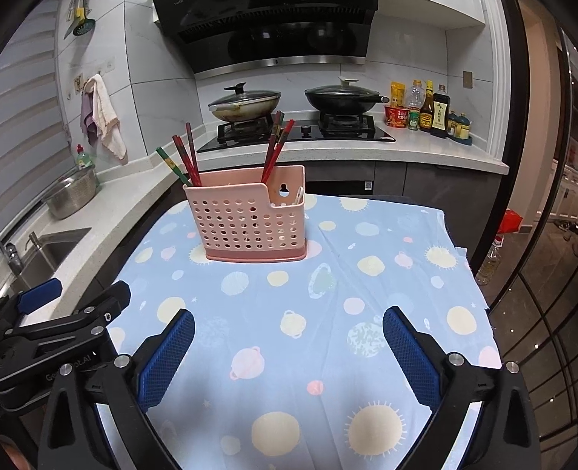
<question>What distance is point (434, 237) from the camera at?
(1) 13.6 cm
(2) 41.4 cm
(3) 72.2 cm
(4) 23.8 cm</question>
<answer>2</answer>
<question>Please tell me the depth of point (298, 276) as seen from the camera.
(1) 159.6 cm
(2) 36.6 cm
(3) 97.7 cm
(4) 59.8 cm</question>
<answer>2</answer>
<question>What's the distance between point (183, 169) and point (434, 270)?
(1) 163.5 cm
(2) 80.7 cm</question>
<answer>2</answer>
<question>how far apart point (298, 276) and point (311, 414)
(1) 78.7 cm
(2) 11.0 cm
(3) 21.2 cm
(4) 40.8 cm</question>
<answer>3</answer>
